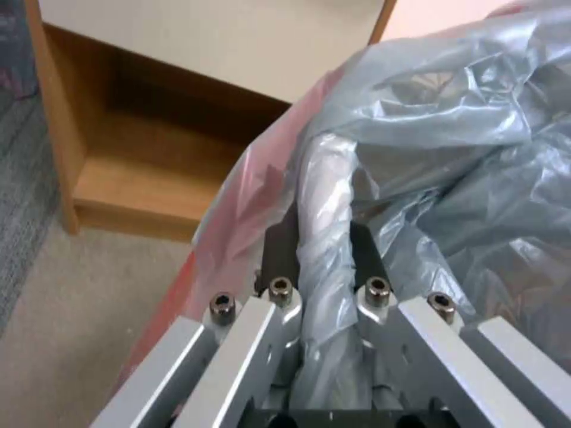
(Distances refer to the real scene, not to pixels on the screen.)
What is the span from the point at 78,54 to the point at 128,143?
14.8cm

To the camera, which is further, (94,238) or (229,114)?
(229,114)

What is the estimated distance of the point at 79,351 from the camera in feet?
1.34

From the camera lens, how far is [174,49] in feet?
1.13

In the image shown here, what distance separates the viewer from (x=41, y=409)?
360 millimetres

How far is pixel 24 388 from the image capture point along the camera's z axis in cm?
36.8

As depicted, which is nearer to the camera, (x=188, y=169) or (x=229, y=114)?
(x=188, y=169)

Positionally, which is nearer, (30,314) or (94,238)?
(30,314)

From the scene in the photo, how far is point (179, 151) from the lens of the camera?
583 millimetres

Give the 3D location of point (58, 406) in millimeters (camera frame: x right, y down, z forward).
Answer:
(-285, 184, 366)

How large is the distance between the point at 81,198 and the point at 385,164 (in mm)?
495

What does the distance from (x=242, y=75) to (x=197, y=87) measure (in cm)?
35.2

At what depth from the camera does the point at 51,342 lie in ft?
1.33

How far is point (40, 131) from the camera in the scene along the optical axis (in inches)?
22.98

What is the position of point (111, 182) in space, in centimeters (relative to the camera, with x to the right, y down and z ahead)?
(-29.1, -3.8, 48.9)

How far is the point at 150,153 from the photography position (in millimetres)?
553

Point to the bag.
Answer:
(328,238)

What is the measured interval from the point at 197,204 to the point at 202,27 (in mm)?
254
